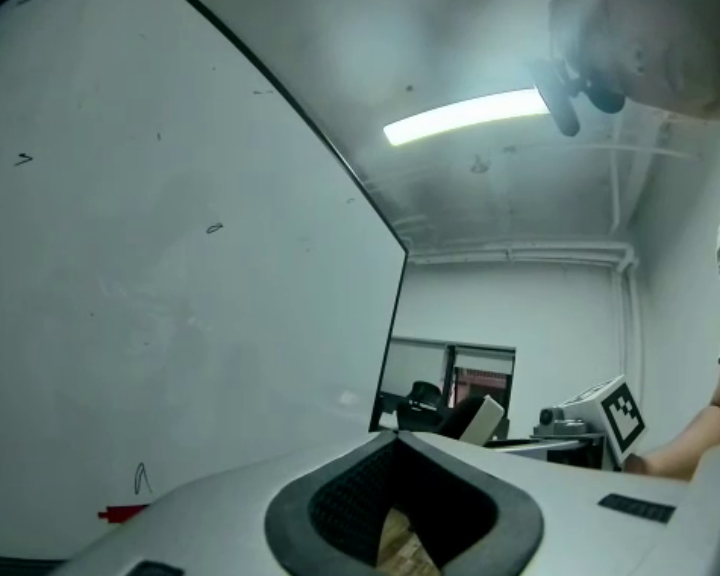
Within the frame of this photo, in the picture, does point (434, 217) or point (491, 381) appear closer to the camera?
point (491, 381)

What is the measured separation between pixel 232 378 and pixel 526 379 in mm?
2523

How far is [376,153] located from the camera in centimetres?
249.1

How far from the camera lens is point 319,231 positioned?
509mm

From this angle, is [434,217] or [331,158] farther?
[434,217]

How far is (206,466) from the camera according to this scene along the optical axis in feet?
0.931

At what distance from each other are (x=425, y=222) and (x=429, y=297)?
0.974m

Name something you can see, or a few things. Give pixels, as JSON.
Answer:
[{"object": "whiteboard", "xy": [135, 291]}]

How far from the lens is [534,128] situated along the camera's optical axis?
1517mm

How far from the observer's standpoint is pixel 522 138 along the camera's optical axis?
164.0cm

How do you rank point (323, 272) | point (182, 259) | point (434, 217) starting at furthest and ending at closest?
point (434, 217), point (323, 272), point (182, 259)

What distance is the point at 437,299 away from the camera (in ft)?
9.014

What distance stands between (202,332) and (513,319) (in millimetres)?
2653

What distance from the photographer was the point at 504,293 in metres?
2.300

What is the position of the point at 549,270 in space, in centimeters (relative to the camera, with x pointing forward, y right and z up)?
(208.6, 212.0, 25.8)

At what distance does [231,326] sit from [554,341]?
2670 millimetres

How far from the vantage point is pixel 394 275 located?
31.47 inches

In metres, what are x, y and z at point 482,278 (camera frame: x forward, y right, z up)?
(2.506, 1.459, 0.145)
